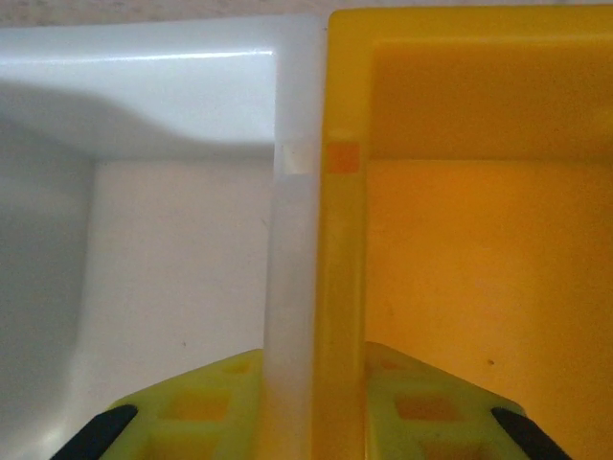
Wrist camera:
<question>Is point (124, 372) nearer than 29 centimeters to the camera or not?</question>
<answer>yep</answer>
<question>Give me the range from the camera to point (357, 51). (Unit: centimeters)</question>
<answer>7.7 centimeters</answer>
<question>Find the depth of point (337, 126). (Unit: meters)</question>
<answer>0.074 meters</answer>
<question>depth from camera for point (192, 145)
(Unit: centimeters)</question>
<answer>14.3 centimeters</answer>
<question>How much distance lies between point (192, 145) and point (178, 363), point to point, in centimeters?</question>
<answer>8.6 centimeters</answer>
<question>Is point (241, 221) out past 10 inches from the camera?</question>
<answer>nope</answer>
